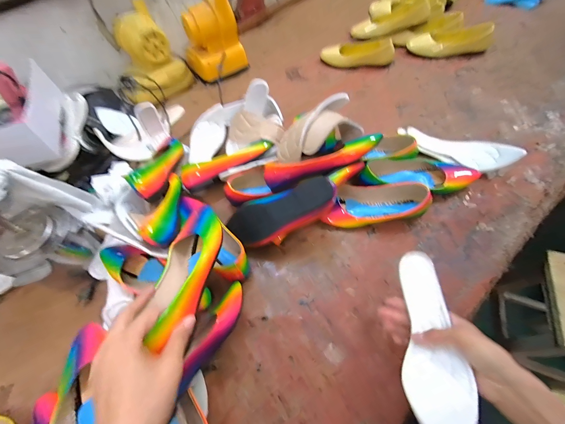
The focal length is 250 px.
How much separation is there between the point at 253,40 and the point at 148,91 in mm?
500

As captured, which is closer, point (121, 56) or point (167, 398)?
point (167, 398)

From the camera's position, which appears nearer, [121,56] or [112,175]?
[112,175]

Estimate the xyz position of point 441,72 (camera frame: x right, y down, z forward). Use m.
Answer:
(0.476, -0.418, 0.742)

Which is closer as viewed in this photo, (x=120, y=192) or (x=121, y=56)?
(x=120, y=192)

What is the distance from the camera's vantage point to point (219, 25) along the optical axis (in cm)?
77.5

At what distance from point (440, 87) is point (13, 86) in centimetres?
104.3

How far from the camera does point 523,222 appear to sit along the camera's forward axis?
0.491 meters

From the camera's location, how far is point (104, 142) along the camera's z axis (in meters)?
0.592

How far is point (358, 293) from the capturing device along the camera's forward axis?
45.2 centimetres

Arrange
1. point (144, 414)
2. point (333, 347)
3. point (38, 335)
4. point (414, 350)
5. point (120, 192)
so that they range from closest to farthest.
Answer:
1. point (144, 414)
2. point (414, 350)
3. point (333, 347)
4. point (38, 335)
5. point (120, 192)

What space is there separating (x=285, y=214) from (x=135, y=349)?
30.2cm

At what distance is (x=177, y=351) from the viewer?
0.796ft

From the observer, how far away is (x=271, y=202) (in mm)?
463

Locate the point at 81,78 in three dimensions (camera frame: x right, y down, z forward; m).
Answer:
(-0.666, -0.443, 0.818)

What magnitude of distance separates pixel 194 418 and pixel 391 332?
319 millimetres

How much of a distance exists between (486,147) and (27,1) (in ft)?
3.949

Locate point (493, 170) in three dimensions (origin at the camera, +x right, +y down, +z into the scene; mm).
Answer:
(465, -92, 544)

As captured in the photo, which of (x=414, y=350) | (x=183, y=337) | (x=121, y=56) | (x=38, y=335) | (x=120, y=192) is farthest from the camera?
(x=121, y=56)

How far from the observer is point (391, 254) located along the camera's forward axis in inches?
19.22

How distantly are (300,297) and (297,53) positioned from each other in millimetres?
868

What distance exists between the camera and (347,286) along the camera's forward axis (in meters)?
0.460

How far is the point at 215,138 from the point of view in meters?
0.656
